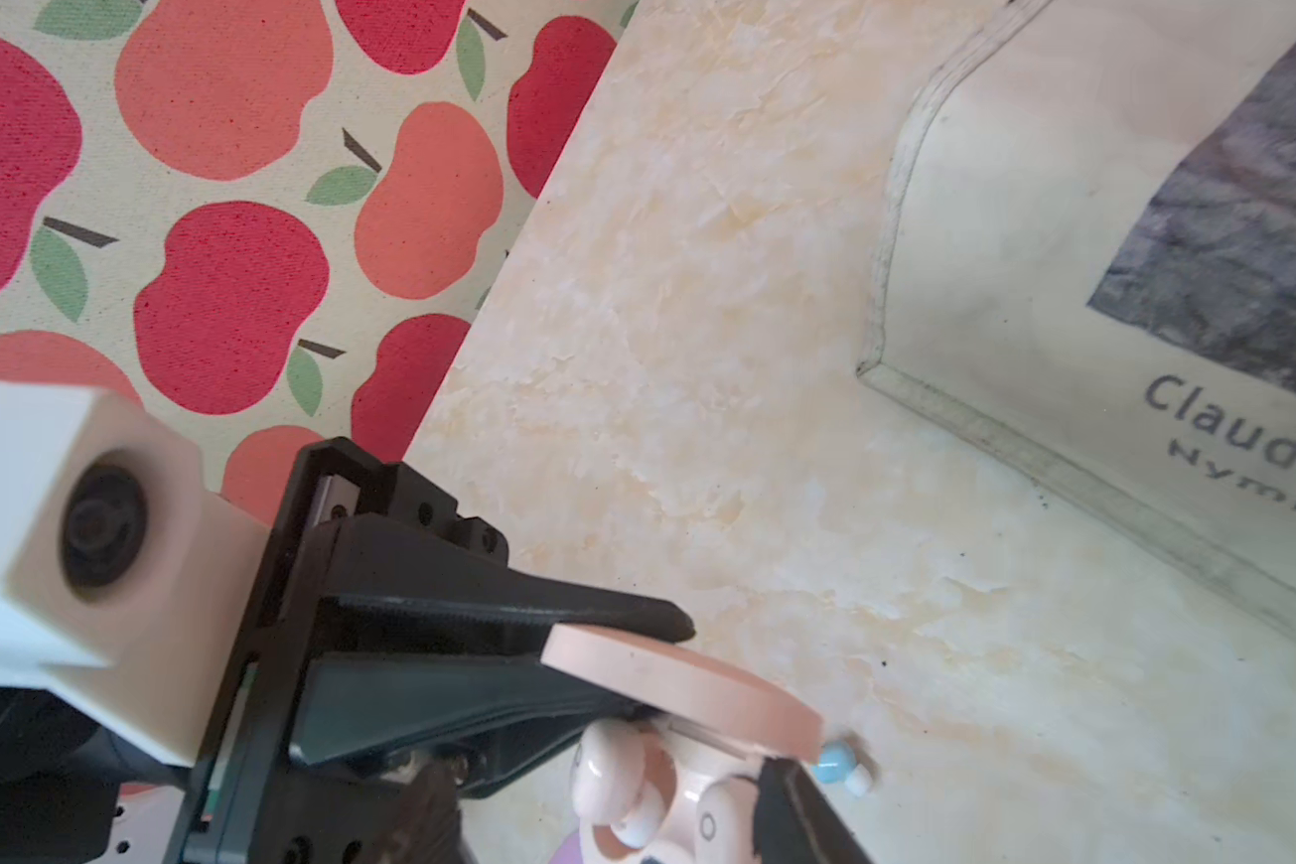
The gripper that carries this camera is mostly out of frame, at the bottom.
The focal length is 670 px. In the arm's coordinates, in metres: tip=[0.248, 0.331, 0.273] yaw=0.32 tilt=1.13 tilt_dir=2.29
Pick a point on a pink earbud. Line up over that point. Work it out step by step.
Pink earbud: at (724, 809)
Where the gripper would land: (1014, 826)
Offset right in the picture ≈ -0.005 m
Offset up in the picture ≈ 0.001 m
Picture right, in the arm's axes = (cos(yaw), sin(yaw)) = (cos(0.32), sin(0.32)) = (0.949, 0.315)
Picture up, in the arm's axes = (-sin(yaw), cos(yaw)) = (-0.315, 0.949)
Move = offset right × picture right + offset up × picture up = -0.005 × (0.949, 0.315) + 0.001 × (-0.315, 0.949) = (-0.005, -0.001) m
Goal = tip + move = (0.248, 0.331) + (-0.005, -0.001) = (0.243, 0.330) m
Distance to move = √((-0.005)² + (-0.001)²) = 0.005 m
Already lined up (within 0.02 m)? 0.005 < 0.02, so yes
